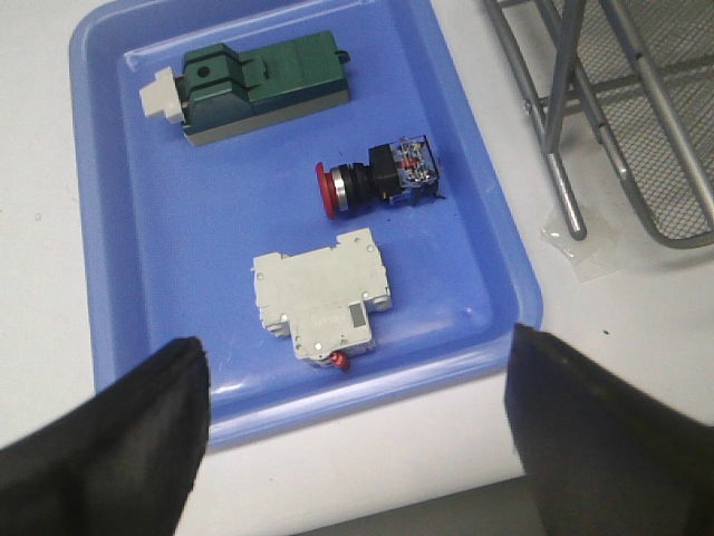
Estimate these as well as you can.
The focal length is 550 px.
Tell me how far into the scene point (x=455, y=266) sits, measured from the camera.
Approximately 350mm.
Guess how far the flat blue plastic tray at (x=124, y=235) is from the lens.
Approximately 372mm.
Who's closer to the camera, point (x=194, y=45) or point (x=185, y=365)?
Point (x=185, y=365).
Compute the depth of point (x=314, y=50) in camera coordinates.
Approximately 384mm.
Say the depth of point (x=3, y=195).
Approximately 412mm.
